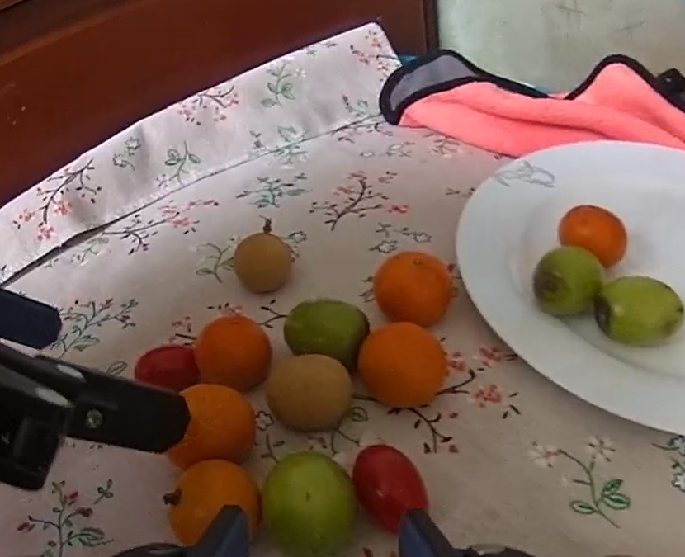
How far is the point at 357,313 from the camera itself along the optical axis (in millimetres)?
234

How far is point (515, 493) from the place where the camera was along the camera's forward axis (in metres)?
0.187

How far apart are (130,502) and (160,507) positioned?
0.042 ft

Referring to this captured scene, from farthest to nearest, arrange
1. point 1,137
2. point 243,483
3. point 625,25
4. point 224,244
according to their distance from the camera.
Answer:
1. point 625,25
2. point 1,137
3. point 224,244
4. point 243,483

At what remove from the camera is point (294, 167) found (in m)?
0.382

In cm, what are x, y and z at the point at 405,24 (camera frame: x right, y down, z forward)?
(5.6, -22.5, 50.8)

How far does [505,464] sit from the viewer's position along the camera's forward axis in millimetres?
197

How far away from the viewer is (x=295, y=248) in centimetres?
30.7

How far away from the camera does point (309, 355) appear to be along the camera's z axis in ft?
0.721

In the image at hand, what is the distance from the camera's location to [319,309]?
23.6 cm

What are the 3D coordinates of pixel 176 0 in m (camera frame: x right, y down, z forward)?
(-0.108, -0.191, 0.374)

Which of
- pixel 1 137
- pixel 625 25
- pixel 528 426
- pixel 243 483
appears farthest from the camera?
pixel 625 25

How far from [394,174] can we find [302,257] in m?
0.089

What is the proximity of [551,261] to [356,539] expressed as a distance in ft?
0.432

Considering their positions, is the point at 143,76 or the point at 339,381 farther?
the point at 143,76

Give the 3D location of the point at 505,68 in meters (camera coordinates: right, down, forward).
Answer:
(0.140, -0.185, 0.499)

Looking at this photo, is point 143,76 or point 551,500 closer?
point 551,500

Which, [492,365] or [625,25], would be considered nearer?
[492,365]

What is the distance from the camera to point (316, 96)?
0.433m

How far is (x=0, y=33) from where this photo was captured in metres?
0.311

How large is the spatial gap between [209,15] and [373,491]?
344 mm

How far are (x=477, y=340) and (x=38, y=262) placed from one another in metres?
0.259

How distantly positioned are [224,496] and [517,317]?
132 millimetres
